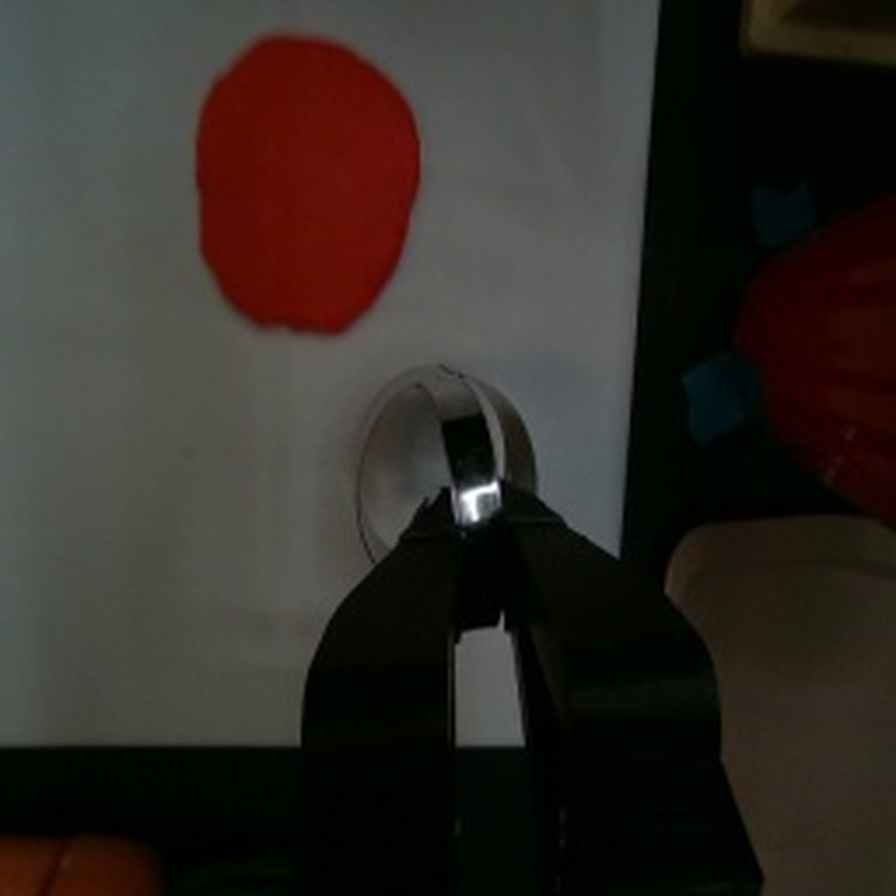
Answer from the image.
Question: Would it be wrong to say the red dough is in the right half of the picture?
Answer: Yes.

Question: Mirror this picture across its vertical midline: is the red dough now right or left of centre?
Answer: Right.

Question: To blur out the part of the white board near (141, 526) for privacy, which half of the image can stay sharp, right or left?
Answer: Right.

